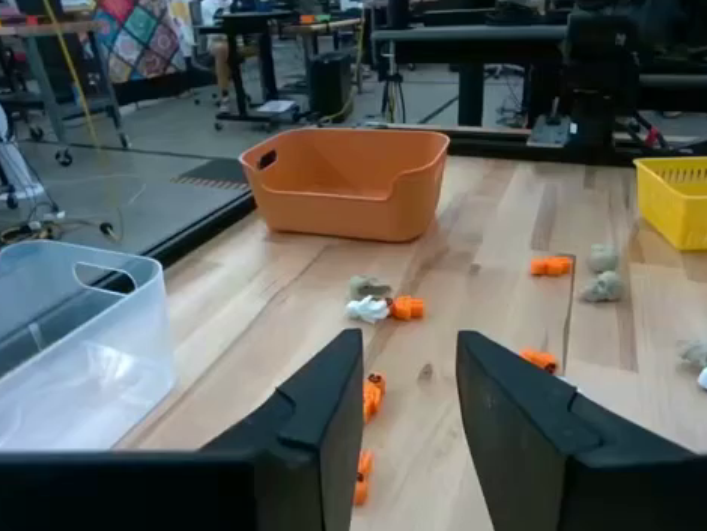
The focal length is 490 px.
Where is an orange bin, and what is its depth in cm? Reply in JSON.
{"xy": [343, 181], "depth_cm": 60.1}
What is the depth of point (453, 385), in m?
0.307
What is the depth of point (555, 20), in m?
1.002
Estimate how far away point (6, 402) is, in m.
0.224
